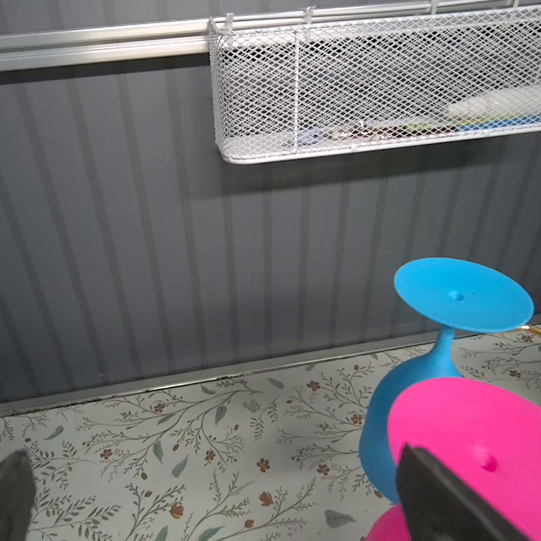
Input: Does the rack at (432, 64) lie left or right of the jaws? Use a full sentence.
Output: To center on the rack at (432, 64), the arm must translate right.
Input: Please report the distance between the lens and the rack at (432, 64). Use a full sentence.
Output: Looking through the camera, the rack at (432, 64) is about 39.6 cm away.
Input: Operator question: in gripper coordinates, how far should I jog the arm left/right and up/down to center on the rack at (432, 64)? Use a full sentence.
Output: The alignment correction needed for the rack at (432, 64) in gripper coordinates is 23.1 cm right and 8.1 cm up.
